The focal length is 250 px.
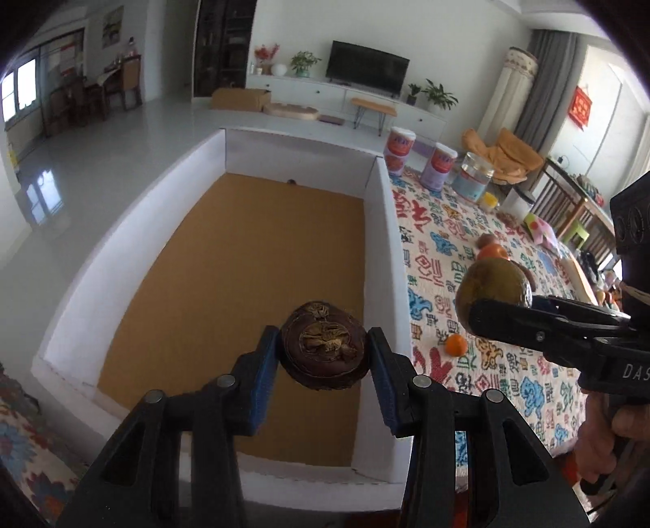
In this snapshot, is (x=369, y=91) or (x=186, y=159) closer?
(x=186, y=159)

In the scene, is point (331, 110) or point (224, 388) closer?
point (224, 388)

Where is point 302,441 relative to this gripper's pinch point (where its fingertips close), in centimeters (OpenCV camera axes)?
(-1.8, 13.0, 6.8)

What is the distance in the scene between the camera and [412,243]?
420 mm

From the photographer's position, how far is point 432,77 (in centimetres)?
197.6

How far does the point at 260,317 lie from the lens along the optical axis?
278 mm

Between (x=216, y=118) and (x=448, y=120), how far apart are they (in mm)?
2556

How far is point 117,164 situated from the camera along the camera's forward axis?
1357 millimetres

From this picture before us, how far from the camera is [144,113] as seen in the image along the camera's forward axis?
217.0 centimetres

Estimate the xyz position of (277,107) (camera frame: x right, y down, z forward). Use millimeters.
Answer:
(-479, -1752, 2280)

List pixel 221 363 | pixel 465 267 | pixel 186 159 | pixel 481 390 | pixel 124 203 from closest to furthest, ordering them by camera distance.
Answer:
pixel 221 363 → pixel 481 390 → pixel 186 159 → pixel 465 267 → pixel 124 203

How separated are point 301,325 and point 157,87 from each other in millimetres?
4571

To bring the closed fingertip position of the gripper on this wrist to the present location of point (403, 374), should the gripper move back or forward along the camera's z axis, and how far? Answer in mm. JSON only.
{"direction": "back", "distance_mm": 48}

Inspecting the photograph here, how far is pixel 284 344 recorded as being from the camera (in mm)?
106

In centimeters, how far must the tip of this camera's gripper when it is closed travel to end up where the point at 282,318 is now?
16.0

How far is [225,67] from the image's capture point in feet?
6.965

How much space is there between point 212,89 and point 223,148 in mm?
3032

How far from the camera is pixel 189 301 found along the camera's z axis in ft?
0.882

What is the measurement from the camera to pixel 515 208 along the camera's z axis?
1.798 feet

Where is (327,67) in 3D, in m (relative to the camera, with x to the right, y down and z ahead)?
(0.063, -2.226, 2.117)

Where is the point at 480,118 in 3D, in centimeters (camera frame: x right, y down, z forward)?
(188.1, -178.8, 213.6)

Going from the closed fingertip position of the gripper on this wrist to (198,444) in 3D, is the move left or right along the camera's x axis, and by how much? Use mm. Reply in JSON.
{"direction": "left", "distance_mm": 31}

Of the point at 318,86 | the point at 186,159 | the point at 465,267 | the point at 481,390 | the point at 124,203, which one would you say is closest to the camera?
the point at 481,390

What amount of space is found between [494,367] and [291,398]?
0.290 meters

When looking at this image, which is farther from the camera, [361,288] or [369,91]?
[369,91]

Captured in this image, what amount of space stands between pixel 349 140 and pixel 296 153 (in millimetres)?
1949

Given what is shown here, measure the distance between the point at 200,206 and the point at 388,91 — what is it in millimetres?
2794
